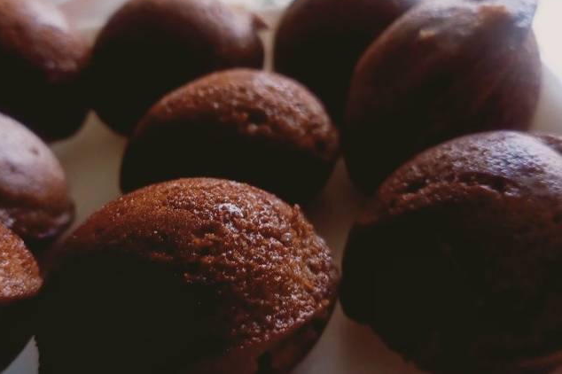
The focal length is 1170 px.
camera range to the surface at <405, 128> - 24.2 cm
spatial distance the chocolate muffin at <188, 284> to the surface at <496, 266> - 5.3 cm
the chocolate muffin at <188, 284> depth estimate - 19.6 cm
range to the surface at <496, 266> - 19.9 cm
